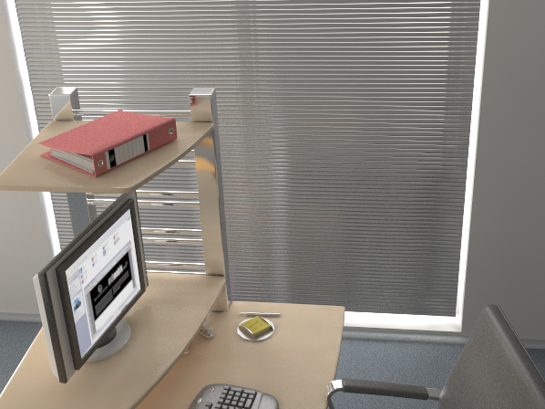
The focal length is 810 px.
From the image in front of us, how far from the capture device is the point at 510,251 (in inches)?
143

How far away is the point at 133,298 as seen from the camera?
8.57 ft

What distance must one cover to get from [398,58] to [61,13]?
1451mm

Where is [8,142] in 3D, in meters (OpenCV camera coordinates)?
(-1.22, -0.28, 3.70)

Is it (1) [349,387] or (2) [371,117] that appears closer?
(1) [349,387]

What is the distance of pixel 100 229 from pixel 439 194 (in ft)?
5.85

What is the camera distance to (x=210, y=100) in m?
2.54

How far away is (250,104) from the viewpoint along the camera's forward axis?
3.53 meters

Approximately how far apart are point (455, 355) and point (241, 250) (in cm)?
111

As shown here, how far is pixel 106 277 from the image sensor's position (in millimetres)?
2425

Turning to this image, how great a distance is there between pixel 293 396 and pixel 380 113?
1426 millimetres

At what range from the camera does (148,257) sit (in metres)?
3.99

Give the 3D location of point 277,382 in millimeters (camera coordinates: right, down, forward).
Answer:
(15, 567, 2585)

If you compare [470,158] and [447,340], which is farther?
[447,340]

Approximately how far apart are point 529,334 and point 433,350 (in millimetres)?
453

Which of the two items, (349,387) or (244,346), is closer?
(349,387)

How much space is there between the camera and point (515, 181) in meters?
3.48

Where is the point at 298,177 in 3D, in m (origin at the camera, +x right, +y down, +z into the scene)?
(0.12, -0.12, 3.67)

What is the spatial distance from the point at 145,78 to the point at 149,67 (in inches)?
2.5

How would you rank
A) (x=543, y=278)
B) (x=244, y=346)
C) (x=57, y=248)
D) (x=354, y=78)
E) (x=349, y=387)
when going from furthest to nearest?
(x=57, y=248)
(x=543, y=278)
(x=354, y=78)
(x=244, y=346)
(x=349, y=387)

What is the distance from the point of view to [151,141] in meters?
2.38

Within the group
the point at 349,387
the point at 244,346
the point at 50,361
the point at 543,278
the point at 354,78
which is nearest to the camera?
the point at 50,361

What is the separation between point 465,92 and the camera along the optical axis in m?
3.39
